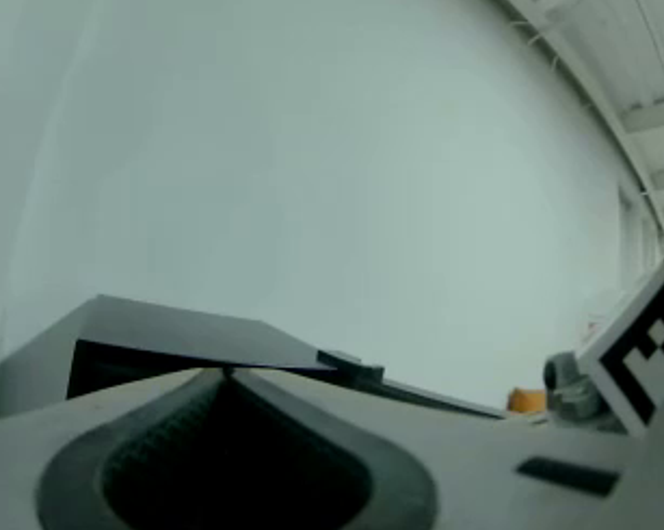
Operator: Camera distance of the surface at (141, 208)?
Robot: 57cm
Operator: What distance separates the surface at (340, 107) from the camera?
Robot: 84cm
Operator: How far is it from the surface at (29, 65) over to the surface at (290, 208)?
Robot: 67cm
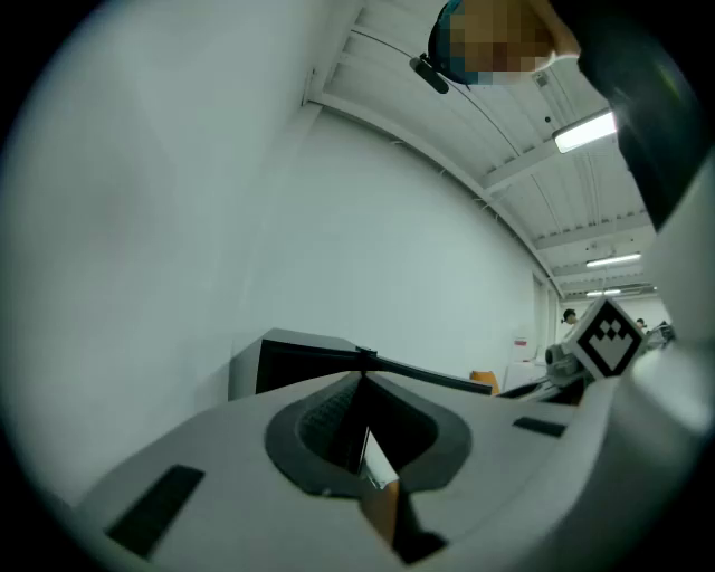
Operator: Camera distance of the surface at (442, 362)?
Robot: 117cm
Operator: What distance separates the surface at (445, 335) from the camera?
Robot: 120cm
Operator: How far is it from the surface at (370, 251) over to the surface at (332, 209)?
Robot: 34cm
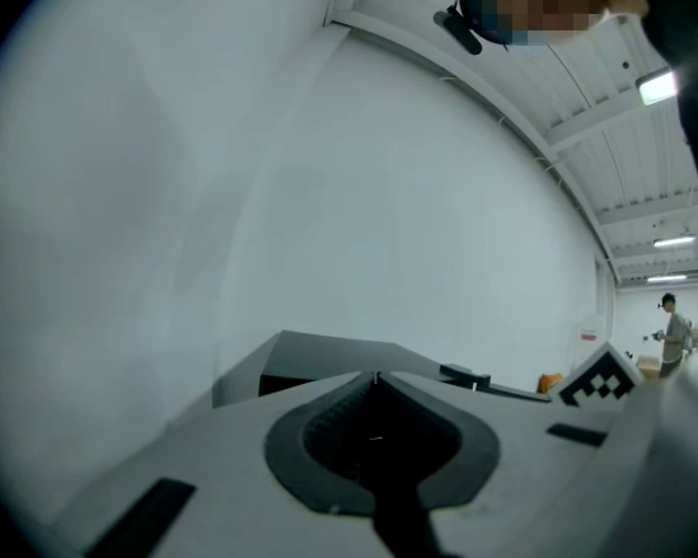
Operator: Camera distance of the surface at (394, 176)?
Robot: 68cm
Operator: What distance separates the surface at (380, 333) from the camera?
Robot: 62cm
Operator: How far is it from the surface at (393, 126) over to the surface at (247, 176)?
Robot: 64cm
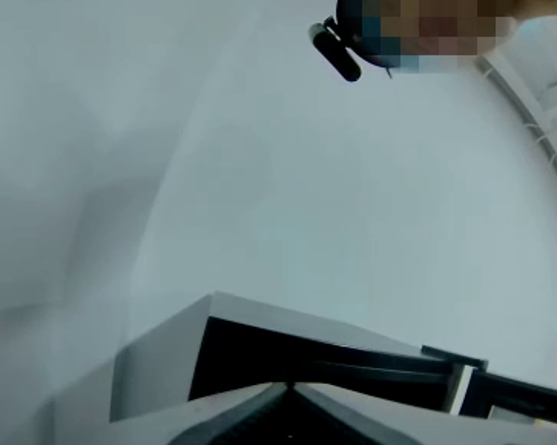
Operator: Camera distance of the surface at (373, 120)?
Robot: 66cm
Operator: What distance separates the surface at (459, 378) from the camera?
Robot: 22cm
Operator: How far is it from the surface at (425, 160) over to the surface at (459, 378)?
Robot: 68cm
